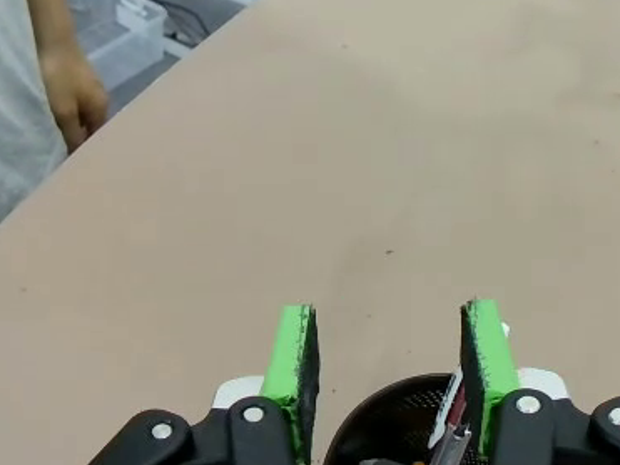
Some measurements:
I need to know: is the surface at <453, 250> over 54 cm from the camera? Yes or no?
No.
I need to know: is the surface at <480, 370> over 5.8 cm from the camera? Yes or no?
Yes.
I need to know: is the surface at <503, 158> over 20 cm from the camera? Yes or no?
Yes.
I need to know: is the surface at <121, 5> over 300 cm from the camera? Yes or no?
No.
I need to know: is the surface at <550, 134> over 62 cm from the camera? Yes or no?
No.
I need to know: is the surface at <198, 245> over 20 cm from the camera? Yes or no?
Yes.
